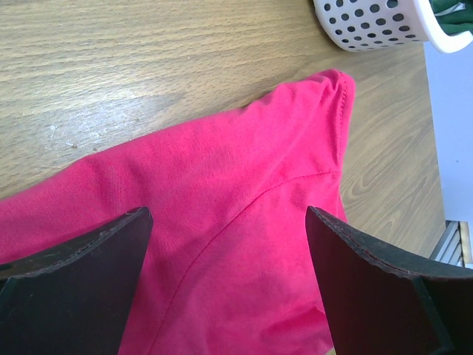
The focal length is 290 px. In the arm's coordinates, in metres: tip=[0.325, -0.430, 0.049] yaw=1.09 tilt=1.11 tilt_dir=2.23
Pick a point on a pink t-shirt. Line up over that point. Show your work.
Pink t-shirt: pixel (227, 181)
Where the gripper would land: (201, 211)
Offset right in the image: about 0.016 m
Offset up in the image: about 0.019 m
Image right, in the arm's axes = (cos(yaw), sin(yaw)) = (cos(1.09), sin(1.09)) = (0.462, 0.887)
Image up, in the arm's axes = (-sin(yaw), cos(yaw)) = (-0.887, 0.462)
Move = offset right * image right + offset up * image up = 0.016 * (0.462, 0.887) + 0.019 * (-0.887, 0.462) = (-0.009, 0.023) m
Target = tip + move = (0.325, -0.430) + (-0.009, 0.023) = (0.316, -0.407) m
Distance to move = sqrt((-0.009)^2 + 0.023^2) = 0.025 m
Lined up before the move (within 0.02 m)? 0.025 >= 0.02, so no
